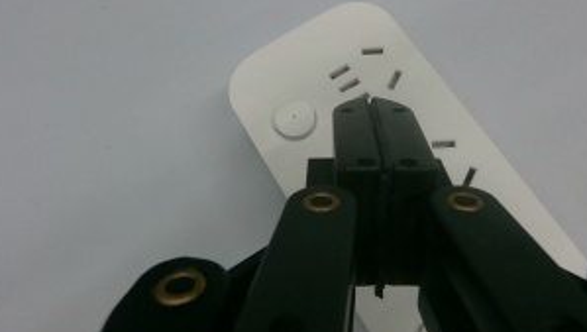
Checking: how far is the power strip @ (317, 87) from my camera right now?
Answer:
Estimated at 14.9 centimetres.
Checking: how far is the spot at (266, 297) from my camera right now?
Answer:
Estimated at 5.7 centimetres.
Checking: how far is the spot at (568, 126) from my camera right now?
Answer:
Estimated at 16.2 centimetres.
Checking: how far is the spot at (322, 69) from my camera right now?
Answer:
Estimated at 15.1 centimetres.
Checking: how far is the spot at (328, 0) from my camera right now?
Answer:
Estimated at 19.5 centimetres.
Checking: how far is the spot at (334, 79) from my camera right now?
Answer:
Estimated at 14.9 centimetres.
